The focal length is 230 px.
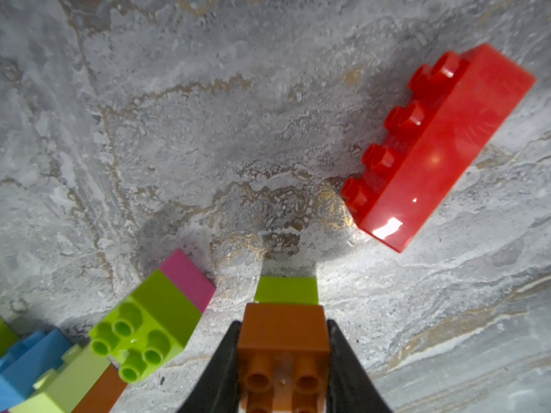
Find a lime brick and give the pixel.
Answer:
(286,289)

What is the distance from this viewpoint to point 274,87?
0.336ft

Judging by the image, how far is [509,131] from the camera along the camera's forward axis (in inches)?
3.76

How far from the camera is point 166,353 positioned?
9.9cm

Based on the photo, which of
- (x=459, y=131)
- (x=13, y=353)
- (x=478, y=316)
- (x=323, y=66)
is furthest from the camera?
(x=13, y=353)

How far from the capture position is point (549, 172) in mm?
98

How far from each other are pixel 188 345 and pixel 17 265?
0.11 metres

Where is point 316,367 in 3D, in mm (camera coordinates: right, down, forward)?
(13, 47, 73)

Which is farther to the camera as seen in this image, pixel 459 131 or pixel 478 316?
pixel 478 316

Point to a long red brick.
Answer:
(437,150)

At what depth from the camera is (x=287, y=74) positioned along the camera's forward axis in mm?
100

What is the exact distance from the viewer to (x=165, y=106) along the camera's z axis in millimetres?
111

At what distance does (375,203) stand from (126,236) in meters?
0.13

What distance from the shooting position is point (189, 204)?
0.12 metres

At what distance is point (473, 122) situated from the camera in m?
0.07

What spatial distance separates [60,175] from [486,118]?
191mm

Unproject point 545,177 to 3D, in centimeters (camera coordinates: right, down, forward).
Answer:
(12.2, -1.2, 9.9)

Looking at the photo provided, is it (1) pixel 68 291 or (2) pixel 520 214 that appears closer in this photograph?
(2) pixel 520 214

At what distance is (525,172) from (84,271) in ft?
0.78

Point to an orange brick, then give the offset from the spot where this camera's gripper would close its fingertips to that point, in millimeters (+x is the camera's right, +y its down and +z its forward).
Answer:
(284, 338), offset (-2, -8, -18)
